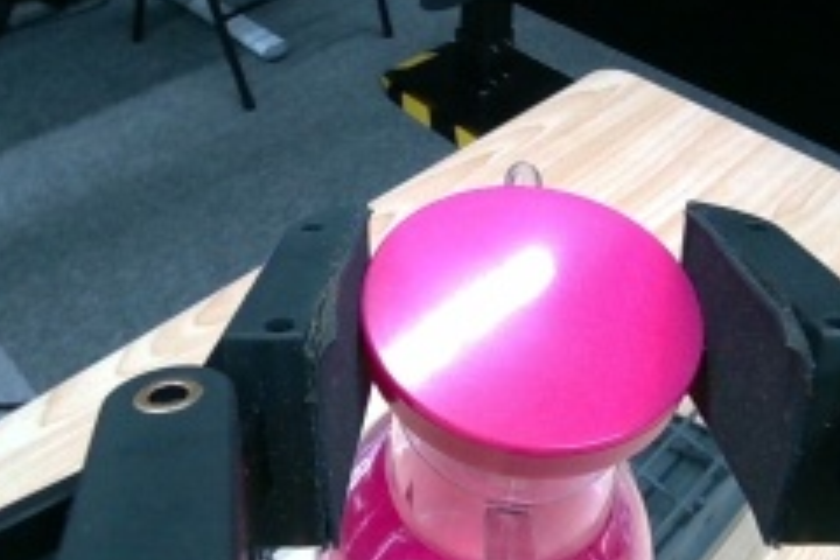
Question: Determine whether the round pink lid is narrower than 6.8 centimetres.
Answer: Yes.

Question: How far is the round pink lid from me, looking through this camera? No need to be exact. Don't use digits.
Answer: Nine centimetres.

